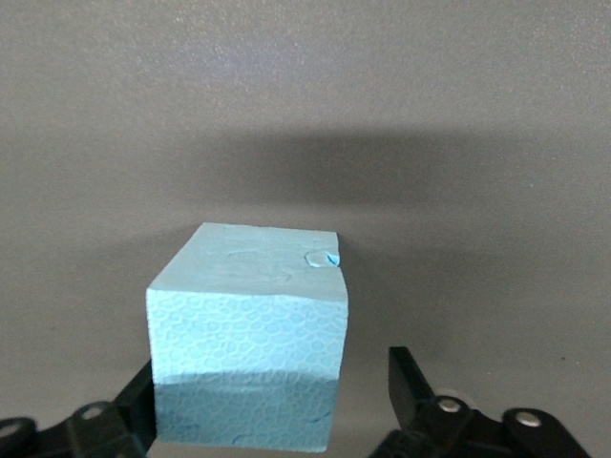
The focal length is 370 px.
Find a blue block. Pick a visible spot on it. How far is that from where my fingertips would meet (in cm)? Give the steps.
Where the fingertips would meet: pixel (285, 372), depth ≈ 16.4 cm
Blue block: pixel (246, 307), depth ≈ 10.4 cm
Forward = object depth - fingertip depth = 10.4 - 16.4 = -6.0 cm
Right of the fingertips ≈ -0.7 cm
Down from the fingertips ≈ -4.1 cm
Total distance = sqrt(forward^2 + right^2 + down^2) = sqrt((-6.0)^2 + (-0.7)^2 + (-4.1)^2) = 7.3 cm
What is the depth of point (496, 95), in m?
0.141
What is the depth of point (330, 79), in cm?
13.9
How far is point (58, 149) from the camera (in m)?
0.147
